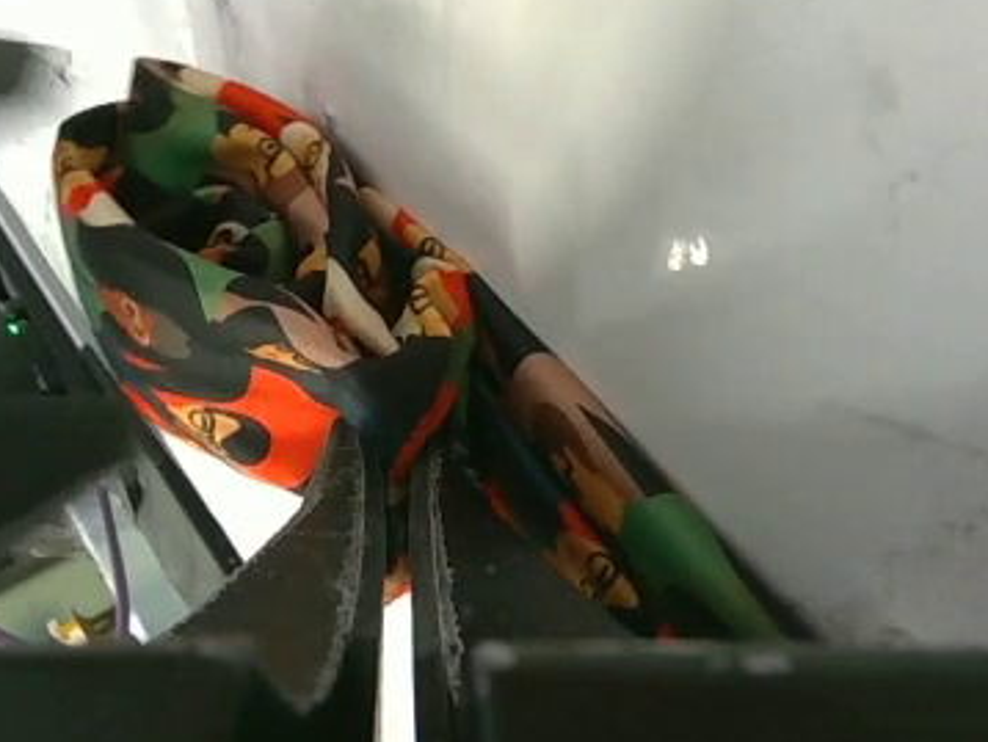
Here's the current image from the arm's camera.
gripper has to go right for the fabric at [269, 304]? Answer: No
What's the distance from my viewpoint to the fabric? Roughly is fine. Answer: 128mm
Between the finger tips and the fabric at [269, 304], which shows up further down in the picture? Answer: The finger tips
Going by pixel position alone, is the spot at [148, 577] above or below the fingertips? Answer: Below
